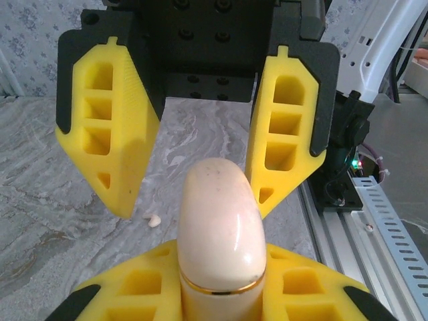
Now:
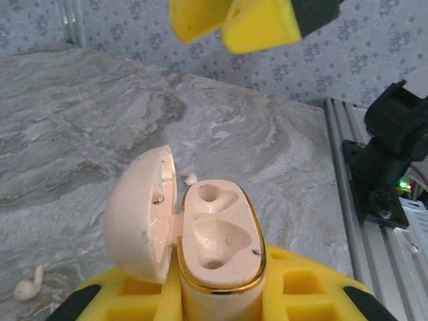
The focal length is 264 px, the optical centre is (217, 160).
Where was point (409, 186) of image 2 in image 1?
[360, 163]
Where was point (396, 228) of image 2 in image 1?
[352, 211]
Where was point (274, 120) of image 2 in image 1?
[226, 128]
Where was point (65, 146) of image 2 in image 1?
[24, 220]
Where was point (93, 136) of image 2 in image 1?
[50, 200]
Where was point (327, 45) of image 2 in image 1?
hidden
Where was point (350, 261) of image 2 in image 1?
[315, 259]
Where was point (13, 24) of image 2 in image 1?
out of view
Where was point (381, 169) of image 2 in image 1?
[329, 158]
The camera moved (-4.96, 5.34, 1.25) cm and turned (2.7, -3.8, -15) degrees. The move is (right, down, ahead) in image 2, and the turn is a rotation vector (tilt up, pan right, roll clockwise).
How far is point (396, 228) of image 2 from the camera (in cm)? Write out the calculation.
In image 1: (352, 211)
Lens distortion: small
Without the rotation = (352, 211) rotated by (-2.7, 3.8, 15) degrees = (356, 263)
Shift in x = 356 − 396 = -40 px
Pixels from centre = 356 − 217 = 139 px
Depth = (focal length × move right − pixels from centre × move ahead) ÷ shift = (264 × (-4.96) − 139 × 1.25) ÷ (-40) = (-1309.44 − 173.75) ÷ (-40) = -1483.19 ÷ (-40) = 37.1 cm
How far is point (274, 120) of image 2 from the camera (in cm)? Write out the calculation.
In image 1: (226, 128)
Lens distortion: small
Without the rotation = (226, 128) rotated by (-2.7, 3.8, 15) degrees = (250, 146)
Shift in y = 146 − 120 = 26 px
Pixels from centre = 146 − 160 = -14 px
Depth = (focal length × move down − pixels from centre × move ahead) ÷ shift = (264 × 5.34 − (-14) × 1.25) ÷ 26 = (1409.76 − (-17.5)) ÷ 26 = 1427.26 ÷ 26 = 54.9 cm
